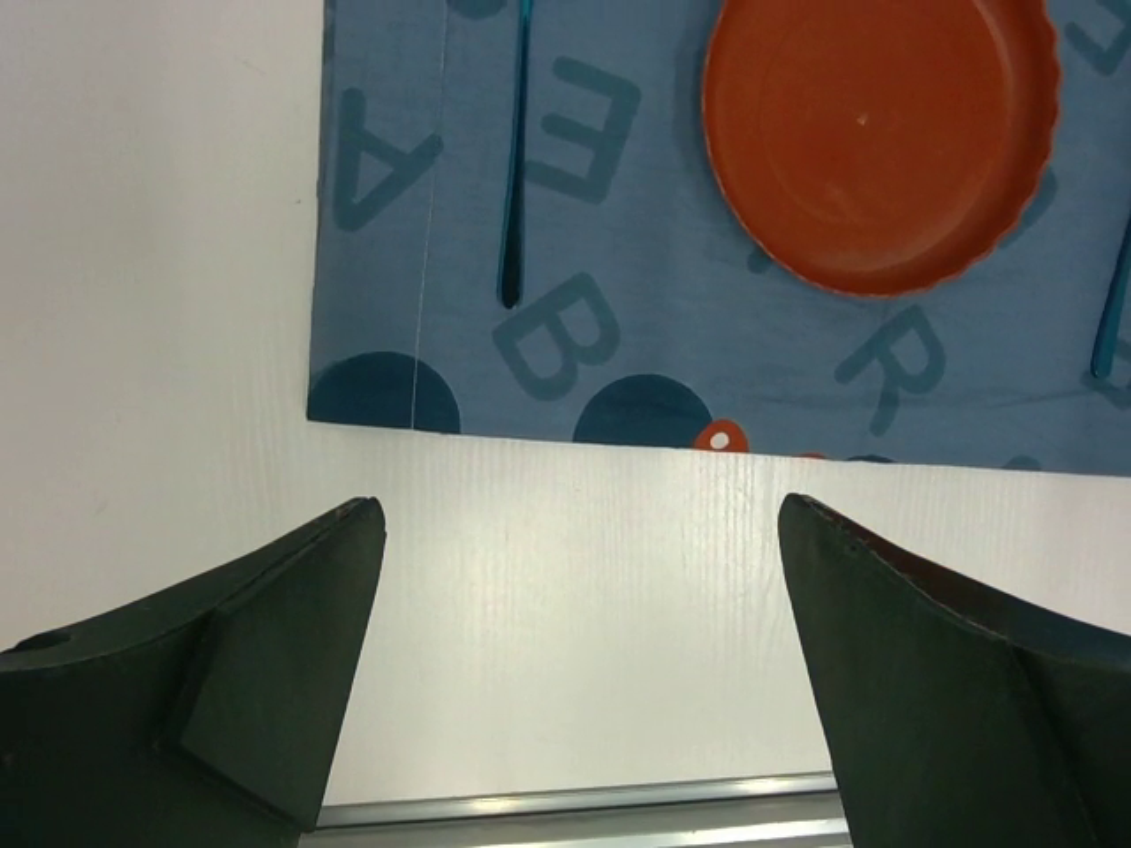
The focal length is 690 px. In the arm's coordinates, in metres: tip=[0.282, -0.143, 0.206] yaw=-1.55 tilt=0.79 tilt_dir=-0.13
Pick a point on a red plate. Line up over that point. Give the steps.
Red plate: at (877, 128)
Spot straight below the gripper: (524, 427)
Gap right in the picture ≈ 0.171 m
Gap up in the picture ≈ 0.143 m
Picture right, in the arm's axes = (cos(yaw), sin(yaw)) = (cos(-1.55), sin(-1.55)) = (0.021, -1.000)
Picture up, in the arm's axes = (-sin(yaw), cos(yaw)) = (1.000, 0.021)
Move = gap right * picture right + gap up * picture up = 0.171 * (0.021, -1.000) + 0.143 * (1.000, 0.021) = (0.147, -0.168) m
Goal = tip + move = (0.282, -0.143) + (0.147, -0.168) = (0.429, -0.311) m
Distance to move = sqrt(0.147^2 + (-0.168)^2) = 0.223 m
Already lined up (within 0.02 m)? 0.223 >= 0.02, so no
